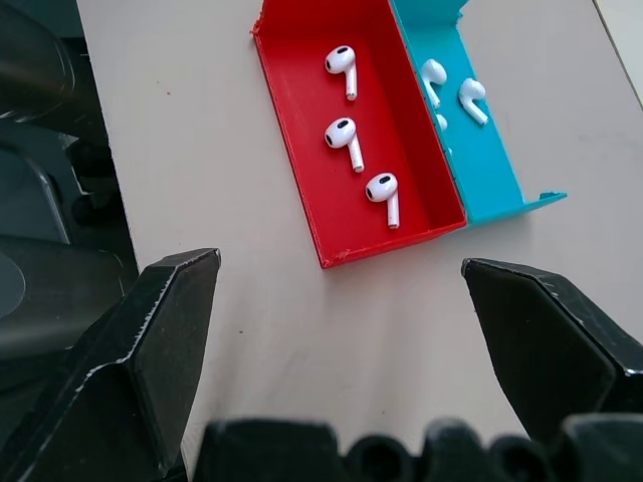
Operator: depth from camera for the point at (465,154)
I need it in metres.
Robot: 0.254 m
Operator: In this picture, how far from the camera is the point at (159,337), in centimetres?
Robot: 6.5 cm
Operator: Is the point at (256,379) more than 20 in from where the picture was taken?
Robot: nope
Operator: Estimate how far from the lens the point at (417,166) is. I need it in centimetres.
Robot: 23.2 cm
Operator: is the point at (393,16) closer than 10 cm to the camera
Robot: nope
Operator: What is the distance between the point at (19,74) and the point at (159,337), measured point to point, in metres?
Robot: 0.454 m
